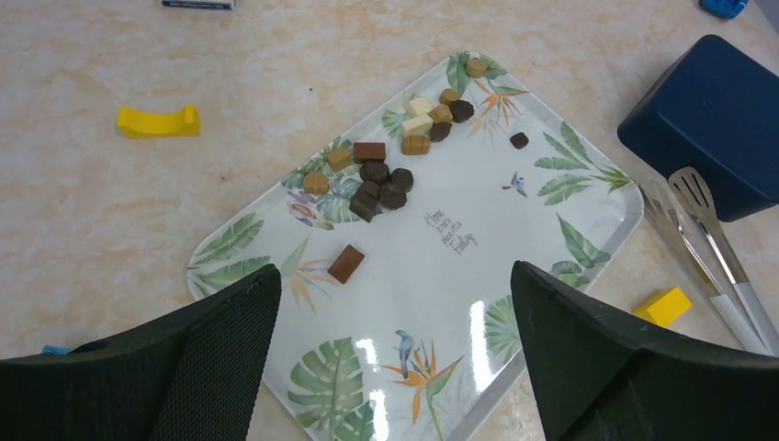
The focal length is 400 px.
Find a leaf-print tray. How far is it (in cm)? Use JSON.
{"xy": [393, 367], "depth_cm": 37.8}
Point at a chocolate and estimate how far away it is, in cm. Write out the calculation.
Pixel: (347, 262)
Opposite edges: (335, 277), (357, 250)
Size in the image = √((357 - 335)² + (277 - 250)²) = 35 px
Actual size ≈ 3.4 cm
Distance = focal length × actual size / size in the image = 400 × 3.4 / 35 = 38.9 cm
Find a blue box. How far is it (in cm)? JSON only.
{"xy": [702, 123], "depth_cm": 45.8}
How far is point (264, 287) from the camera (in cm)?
12.9
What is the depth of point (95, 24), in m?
0.48
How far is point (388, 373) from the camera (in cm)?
37.6
